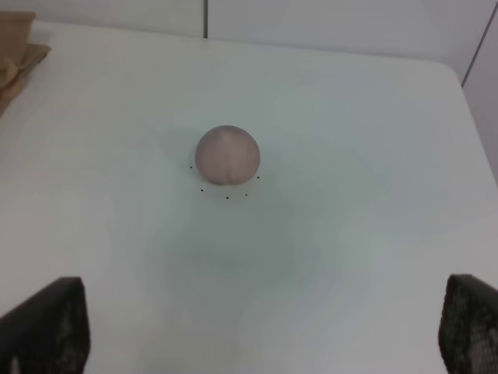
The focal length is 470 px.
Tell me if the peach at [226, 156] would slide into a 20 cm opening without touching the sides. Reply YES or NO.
YES
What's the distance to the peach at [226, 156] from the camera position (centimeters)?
Depth: 48.0 cm.
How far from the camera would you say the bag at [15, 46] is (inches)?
Depth: 24.0 in.
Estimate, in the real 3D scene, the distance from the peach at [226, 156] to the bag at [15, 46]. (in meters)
Just about 0.338 m.
